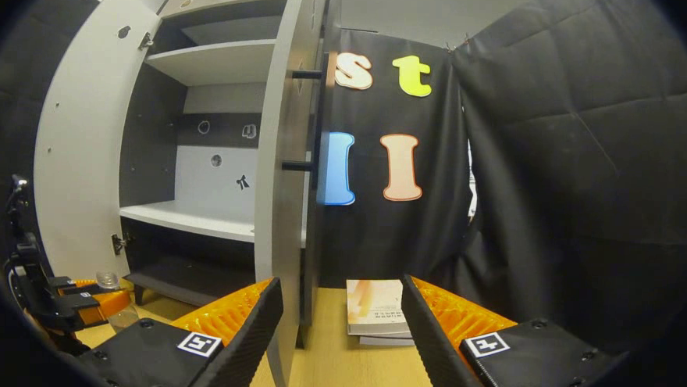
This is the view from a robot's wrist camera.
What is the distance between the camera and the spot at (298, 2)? It's 18.6 cm away.
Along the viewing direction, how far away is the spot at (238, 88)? Its depth is about 74.8 cm.
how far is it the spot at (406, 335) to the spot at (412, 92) Roughly 109.9 cm.
